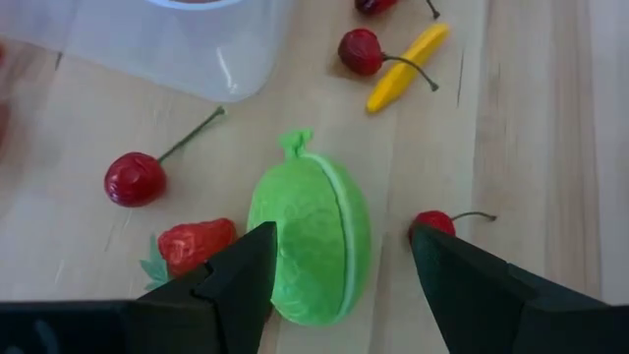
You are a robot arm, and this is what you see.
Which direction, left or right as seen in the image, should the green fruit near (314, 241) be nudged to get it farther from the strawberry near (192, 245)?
right
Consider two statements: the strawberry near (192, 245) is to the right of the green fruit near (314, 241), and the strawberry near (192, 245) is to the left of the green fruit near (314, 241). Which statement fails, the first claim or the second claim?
the first claim
